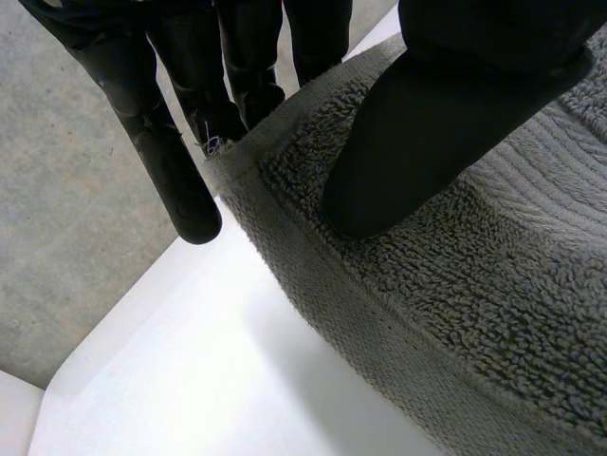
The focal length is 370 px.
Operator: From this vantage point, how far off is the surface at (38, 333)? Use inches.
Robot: 20.6
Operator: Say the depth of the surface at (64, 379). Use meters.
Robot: 0.489
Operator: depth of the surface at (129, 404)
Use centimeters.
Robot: 33.1
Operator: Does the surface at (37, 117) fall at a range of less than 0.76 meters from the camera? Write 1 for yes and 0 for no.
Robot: 1
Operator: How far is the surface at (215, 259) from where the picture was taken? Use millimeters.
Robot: 426
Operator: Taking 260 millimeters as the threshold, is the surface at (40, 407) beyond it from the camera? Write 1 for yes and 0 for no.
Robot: 1
